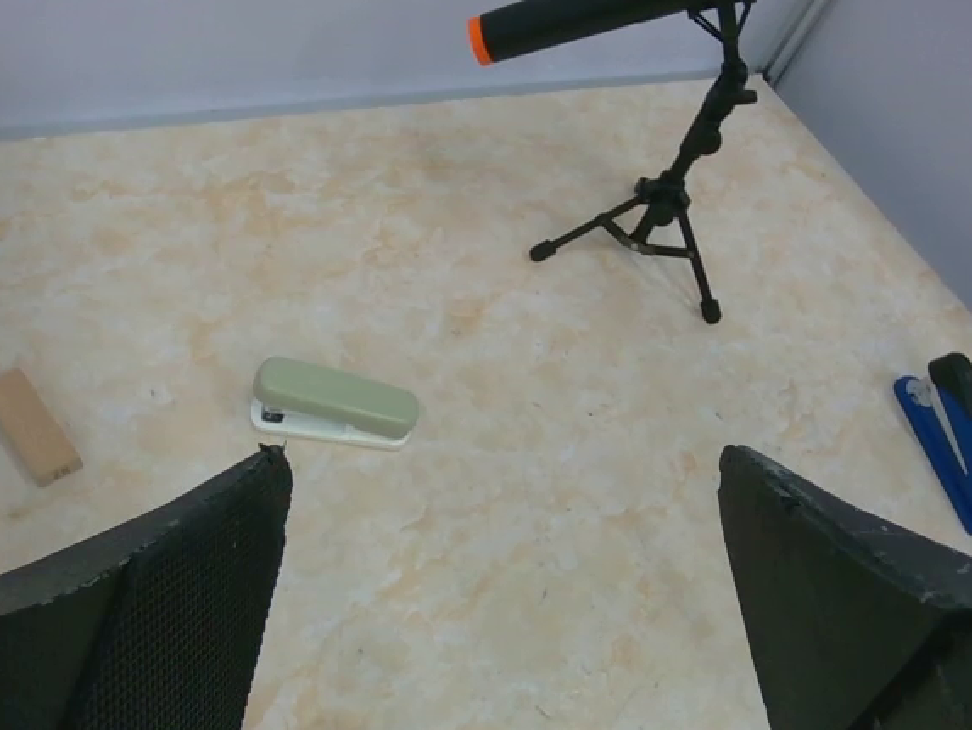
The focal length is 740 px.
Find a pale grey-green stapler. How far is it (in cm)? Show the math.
Location: (316, 403)
Endpoints: (253, 390), (414, 423)
Span in the image = sqrt((414 - 253)**2 + (423 - 390)**2) = 164 px
Physical span ~ 10.2 cm
Distance = focal length * physical span / span in the image = 740 * 10.2 / 164 = 46.0 cm
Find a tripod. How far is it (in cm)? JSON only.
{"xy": [660, 192], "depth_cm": 60.4}
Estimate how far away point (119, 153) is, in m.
0.583
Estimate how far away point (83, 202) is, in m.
0.548
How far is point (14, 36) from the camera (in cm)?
53.0
